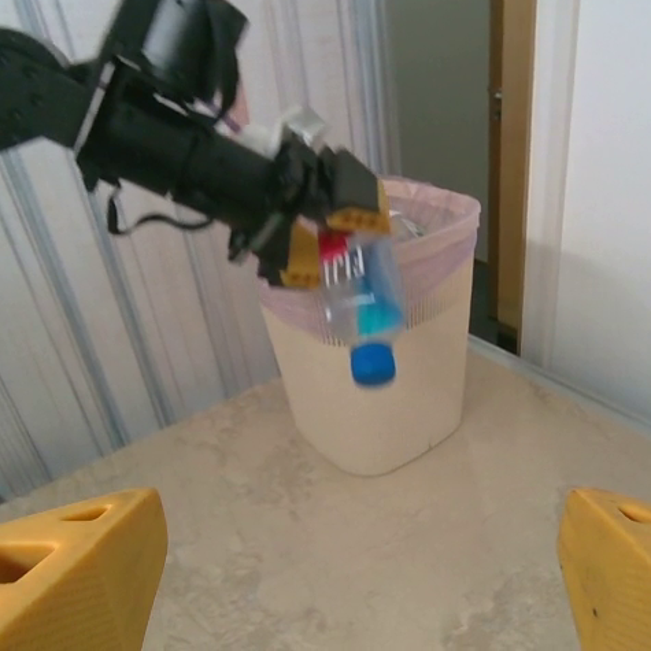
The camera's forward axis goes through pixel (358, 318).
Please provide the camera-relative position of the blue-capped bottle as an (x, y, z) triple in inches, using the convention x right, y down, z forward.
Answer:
(0.2, -0.7, 15.3)
